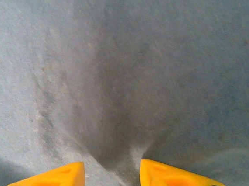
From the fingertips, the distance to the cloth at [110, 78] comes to 2 inches.
